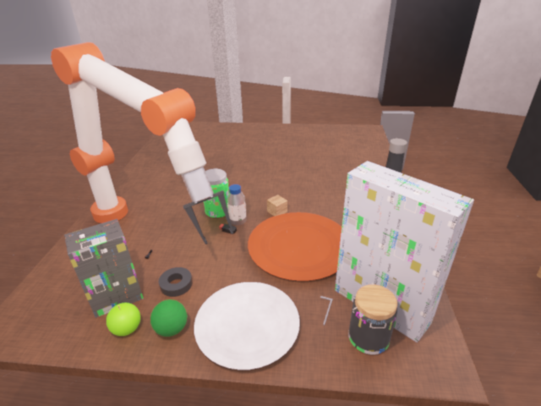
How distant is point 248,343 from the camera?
0.677 metres

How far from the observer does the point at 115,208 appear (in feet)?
3.275

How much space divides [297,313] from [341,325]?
3.39 inches

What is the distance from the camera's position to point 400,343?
2.215 feet

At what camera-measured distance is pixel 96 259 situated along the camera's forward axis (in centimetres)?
67.7

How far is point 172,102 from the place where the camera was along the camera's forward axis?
68.5cm

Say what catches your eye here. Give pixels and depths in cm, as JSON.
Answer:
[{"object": "cube", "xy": [276, 205], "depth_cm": 98.4}, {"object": "box", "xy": [400, 241], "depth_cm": 60.7}, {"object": "plate", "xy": [247, 326], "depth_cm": 71.0}]

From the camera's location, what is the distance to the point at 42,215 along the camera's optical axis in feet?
6.966

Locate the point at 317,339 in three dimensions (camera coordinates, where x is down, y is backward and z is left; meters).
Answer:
(0.254, -0.686, -0.087)

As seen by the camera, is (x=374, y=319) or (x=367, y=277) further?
(x=367, y=277)

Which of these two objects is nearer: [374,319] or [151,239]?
[374,319]

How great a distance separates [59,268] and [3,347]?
0.208 metres

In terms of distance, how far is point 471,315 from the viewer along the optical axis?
1.476 metres

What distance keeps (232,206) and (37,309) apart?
47.6 centimetres

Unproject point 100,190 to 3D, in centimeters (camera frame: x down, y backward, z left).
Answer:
(-3.2, -96.1, 44.4)

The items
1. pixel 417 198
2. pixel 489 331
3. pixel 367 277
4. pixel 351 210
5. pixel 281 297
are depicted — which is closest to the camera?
pixel 417 198

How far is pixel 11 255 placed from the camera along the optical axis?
6.042 ft

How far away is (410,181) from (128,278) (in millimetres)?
558
